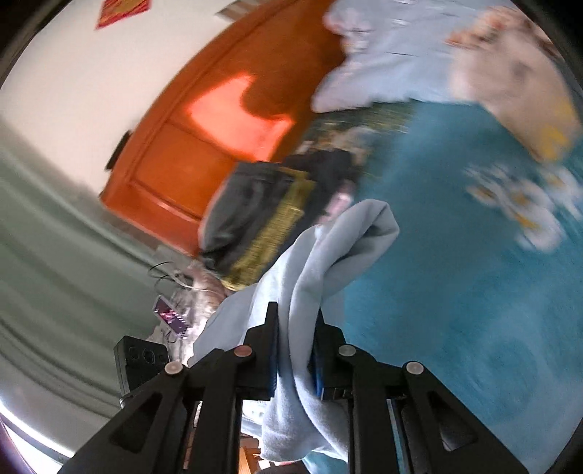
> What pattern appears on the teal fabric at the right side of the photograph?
Pale floral pattern
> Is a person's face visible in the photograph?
No, a person's face is not visible.
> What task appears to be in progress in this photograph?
Handling clothes or fabric on a bed
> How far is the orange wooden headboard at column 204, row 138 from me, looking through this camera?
71.9 centimeters or so.
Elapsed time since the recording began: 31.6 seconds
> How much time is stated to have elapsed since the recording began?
The stated elapsed time is 31.6 seconds.
